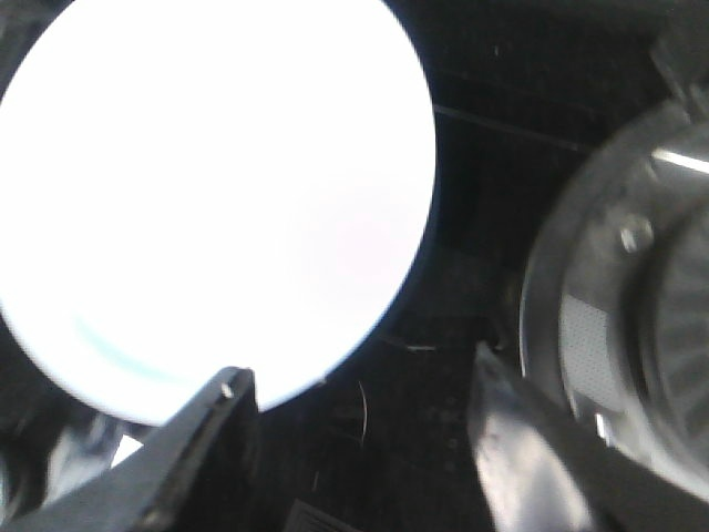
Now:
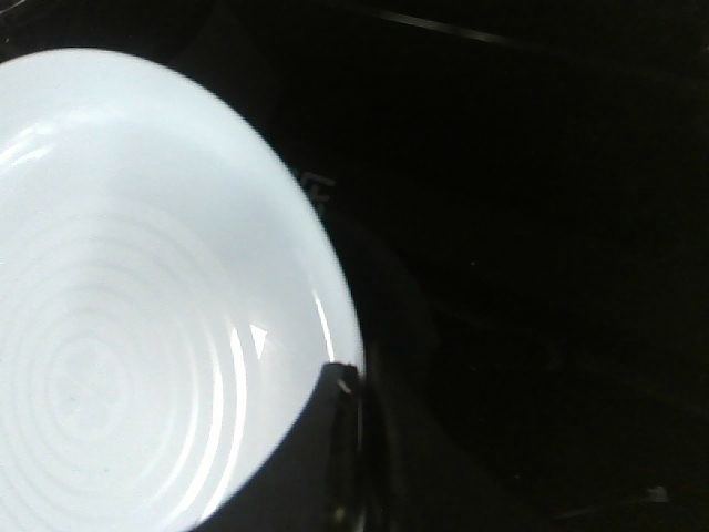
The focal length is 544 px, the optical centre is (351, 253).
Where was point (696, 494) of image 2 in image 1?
out of view
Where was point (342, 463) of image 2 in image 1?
on the gripper
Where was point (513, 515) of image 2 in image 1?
on the gripper
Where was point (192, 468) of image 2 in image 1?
out of view
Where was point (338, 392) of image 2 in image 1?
on the gripper
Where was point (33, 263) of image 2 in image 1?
out of view
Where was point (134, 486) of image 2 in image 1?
out of view
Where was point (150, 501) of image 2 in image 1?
out of view
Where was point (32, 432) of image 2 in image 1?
out of view
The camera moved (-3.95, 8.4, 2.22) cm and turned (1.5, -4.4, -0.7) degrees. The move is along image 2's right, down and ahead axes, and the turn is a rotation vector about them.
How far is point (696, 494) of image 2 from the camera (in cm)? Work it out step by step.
In image 1: out of view, so can't triangulate
Depth by eye ≈ 15.2 cm
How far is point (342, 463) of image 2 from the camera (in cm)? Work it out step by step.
In image 1: it moves with the camera, so can't triangulate
Depth by eye ≈ 7.6 cm
